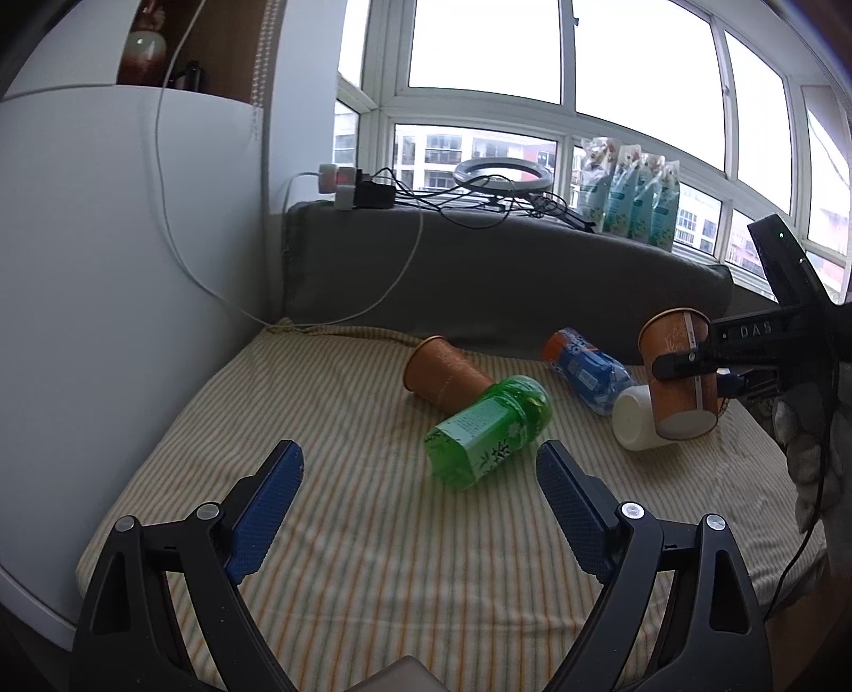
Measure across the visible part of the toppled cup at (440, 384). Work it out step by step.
Real size ~ 6.4 cm
Endpoints: (427, 402), (464, 353)
Size in pixels = sqrt((464 - 427)**2 + (402 - 353)**2) = 61 px
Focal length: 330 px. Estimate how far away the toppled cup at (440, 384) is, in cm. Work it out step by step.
Distance from the camera = focal length * real size / size in pixels = 330 * 6.4 / 61 = 34.6 cm
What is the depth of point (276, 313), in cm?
55.9
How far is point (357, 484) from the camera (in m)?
0.260
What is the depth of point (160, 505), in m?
0.197
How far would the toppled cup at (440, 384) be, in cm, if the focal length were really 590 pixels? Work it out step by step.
Distance from the camera = focal length * real size / size in pixels = 590 * 6.4 / 61 = 61.9 cm
